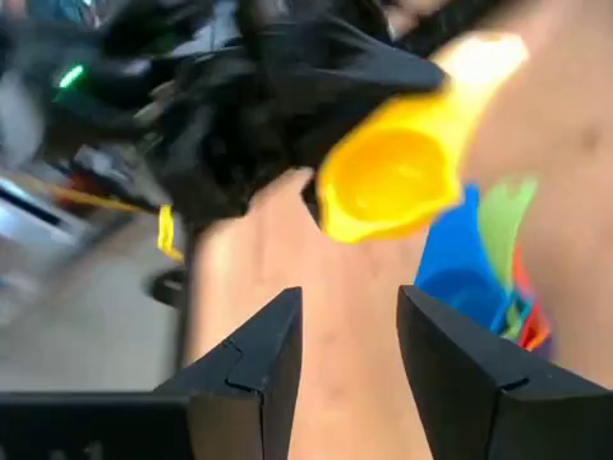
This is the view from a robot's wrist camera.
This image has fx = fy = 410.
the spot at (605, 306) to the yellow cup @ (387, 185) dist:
18 cm
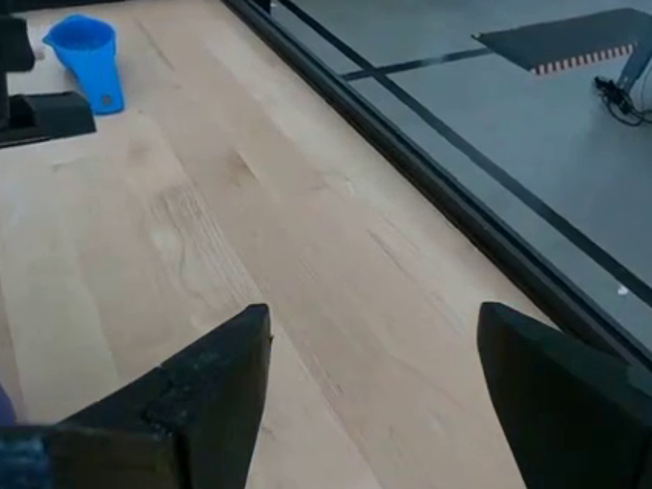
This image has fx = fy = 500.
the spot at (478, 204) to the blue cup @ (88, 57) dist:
37 cm
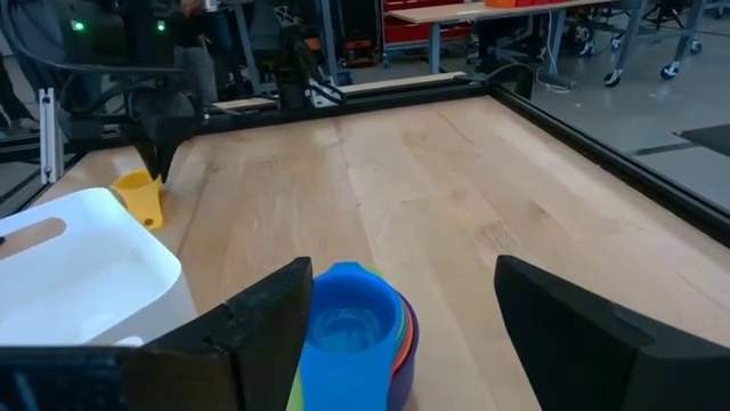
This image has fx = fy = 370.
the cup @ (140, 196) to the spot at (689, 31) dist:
452 cm
